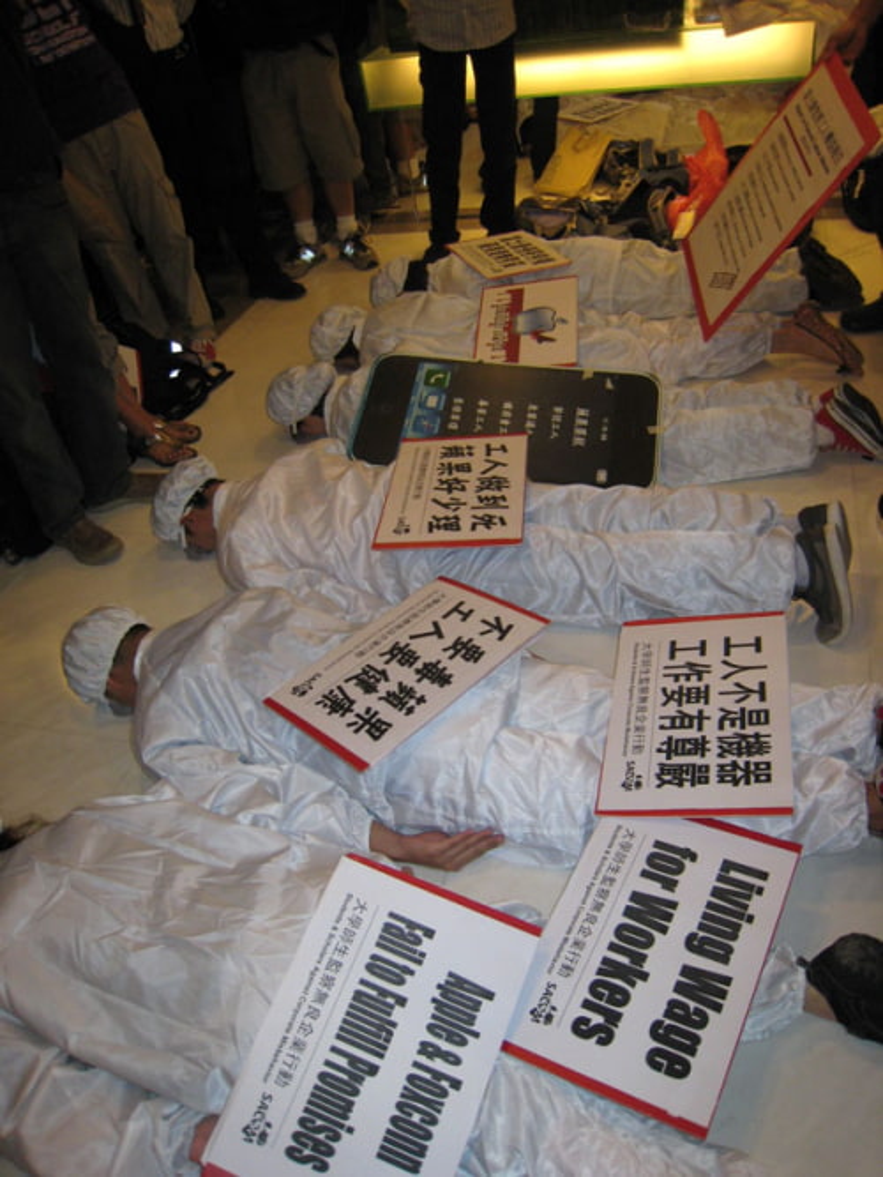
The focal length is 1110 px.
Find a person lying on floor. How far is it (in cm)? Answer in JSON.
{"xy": [539, 569], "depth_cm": 255.9}
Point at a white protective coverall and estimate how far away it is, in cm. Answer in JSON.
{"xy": [442, 764], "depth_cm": 215.9}
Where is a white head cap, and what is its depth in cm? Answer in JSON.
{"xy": [94, 649], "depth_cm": 241.8}
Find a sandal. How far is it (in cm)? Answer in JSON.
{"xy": [829, 338], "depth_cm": 325.3}
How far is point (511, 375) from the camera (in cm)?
304.2
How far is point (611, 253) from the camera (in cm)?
345.6
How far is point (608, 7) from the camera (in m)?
3.776
